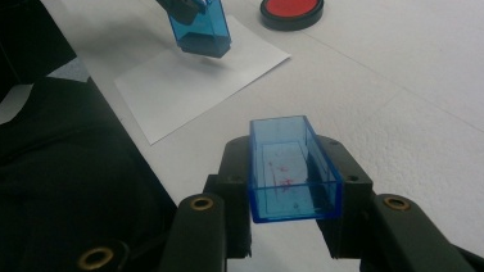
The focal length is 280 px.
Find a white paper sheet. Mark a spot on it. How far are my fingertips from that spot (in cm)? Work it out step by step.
Where the fingertips would meet: at (278, 159), depth ≈ 11.2 cm
White paper sheet: at (181, 82), depth ≈ 27.3 cm
Ahead = object depth − fingertip depth = 27.3 − 11.2 = 16.1 cm
Right of the fingertips ≈ -8.2 cm
Down from the fingertips ≈ -6.6 cm
Distance = √(ahead² + right² + down²) = √(16.1² + (-8.2)² + (-6.6)²) = 19.2 cm
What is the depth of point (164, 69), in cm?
28.8
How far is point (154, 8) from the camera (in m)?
0.36
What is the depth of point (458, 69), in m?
0.23
